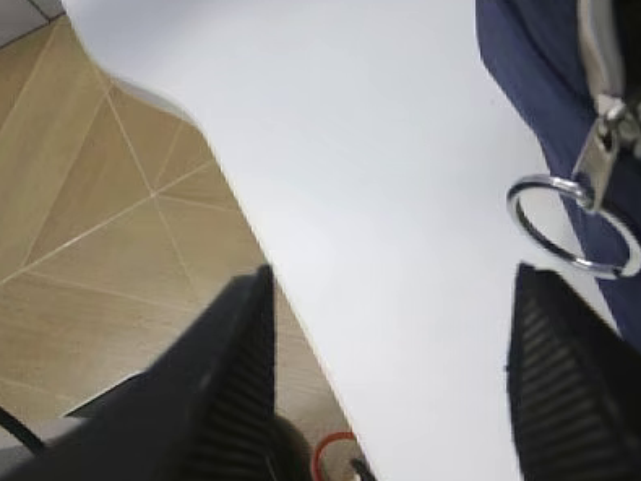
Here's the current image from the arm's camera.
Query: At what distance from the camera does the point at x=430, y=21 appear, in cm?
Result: around 28.6 centimetres
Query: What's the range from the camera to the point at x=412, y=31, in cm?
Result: around 28.6 centimetres
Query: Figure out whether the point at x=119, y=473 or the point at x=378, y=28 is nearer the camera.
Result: the point at x=119, y=473
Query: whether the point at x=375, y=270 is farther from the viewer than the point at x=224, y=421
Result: yes
